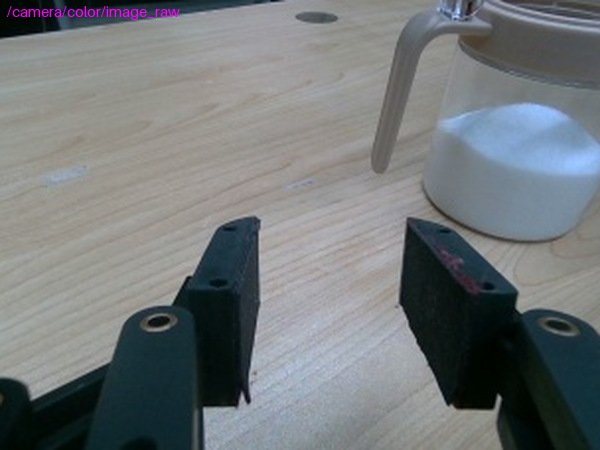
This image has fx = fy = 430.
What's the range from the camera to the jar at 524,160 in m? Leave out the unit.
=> 0.179
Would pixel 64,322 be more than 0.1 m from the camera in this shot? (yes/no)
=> yes
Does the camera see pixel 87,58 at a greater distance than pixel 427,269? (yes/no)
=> yes
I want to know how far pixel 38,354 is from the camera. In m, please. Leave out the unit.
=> 0.145
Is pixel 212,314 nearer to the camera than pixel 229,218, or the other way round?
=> pixel 212,314
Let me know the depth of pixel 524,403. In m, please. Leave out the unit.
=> 0.066
